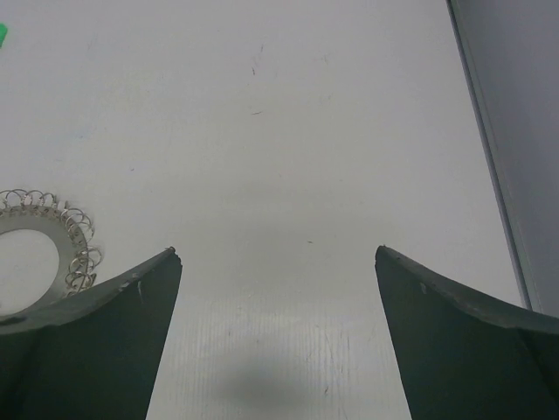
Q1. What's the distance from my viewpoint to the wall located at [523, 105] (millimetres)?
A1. ~417 millimetres.

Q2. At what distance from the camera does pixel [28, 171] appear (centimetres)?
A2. ~36.7 centimetres.

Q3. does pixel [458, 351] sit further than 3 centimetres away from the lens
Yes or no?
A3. Yes.

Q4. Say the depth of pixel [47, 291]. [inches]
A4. ~12.6 inches.

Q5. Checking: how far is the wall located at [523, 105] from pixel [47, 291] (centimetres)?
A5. ~57.1 centimetres.

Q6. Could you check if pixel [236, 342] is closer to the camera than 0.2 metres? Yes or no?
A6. No.

